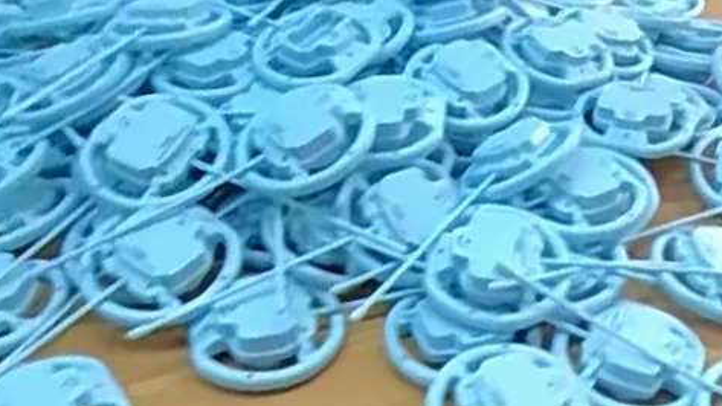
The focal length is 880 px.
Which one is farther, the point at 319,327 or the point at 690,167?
the point at 690,167

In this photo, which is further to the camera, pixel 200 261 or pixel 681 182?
pixel 681 182

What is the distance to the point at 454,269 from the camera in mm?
595

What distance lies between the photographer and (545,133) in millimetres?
662

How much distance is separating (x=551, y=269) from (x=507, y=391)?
0.108 metres

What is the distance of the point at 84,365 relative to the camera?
57.7cm

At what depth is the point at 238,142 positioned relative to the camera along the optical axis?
67.5 cm

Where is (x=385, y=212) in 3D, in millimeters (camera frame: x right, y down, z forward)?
(19, 7, 639)

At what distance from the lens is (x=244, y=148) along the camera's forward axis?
669 millimetres

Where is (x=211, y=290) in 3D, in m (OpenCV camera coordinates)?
(-0.098, 0.059, 0.623)

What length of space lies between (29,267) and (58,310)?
36 millimetres

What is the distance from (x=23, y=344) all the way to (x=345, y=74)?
0.999 ft

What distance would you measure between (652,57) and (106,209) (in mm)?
526

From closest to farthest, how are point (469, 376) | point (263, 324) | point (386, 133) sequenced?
point (469, 376) → point (263, 324) → point (386, 133)

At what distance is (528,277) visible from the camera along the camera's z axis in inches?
22.63

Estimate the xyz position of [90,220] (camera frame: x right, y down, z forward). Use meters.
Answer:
(-0.198, 0.012, 0.699)

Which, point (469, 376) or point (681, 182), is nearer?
point (469, 376)

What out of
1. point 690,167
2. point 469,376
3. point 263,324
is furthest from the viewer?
point 690,167

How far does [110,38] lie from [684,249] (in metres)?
0.499

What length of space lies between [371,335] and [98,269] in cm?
19.4

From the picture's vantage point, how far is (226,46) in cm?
76.8

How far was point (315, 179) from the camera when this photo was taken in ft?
2.087

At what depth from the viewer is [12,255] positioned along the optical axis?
0.661 m
